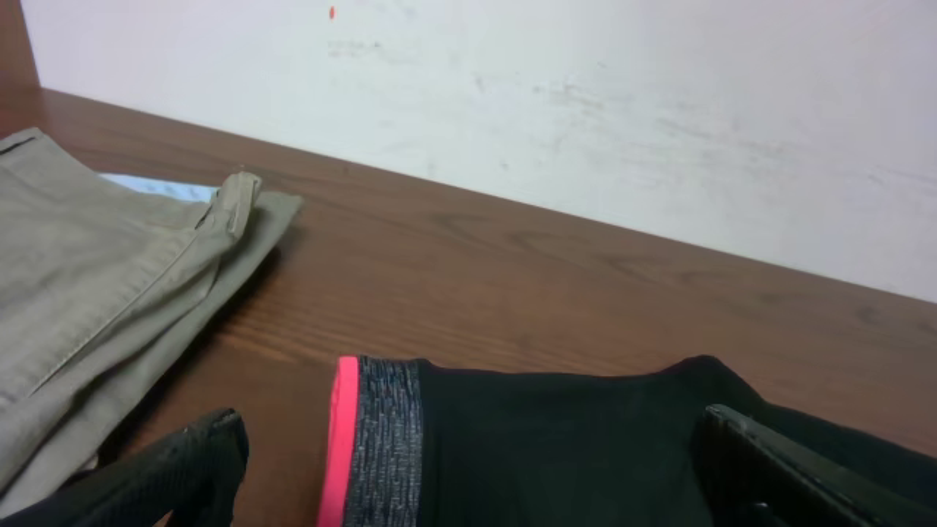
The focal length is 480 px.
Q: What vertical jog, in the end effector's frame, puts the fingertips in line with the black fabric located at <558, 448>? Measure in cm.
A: Down by 14.8 cm.
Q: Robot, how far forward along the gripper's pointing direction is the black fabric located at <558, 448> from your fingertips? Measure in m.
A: 0.133 m.
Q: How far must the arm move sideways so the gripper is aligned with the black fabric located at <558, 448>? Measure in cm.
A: Right by 5.1 cm.
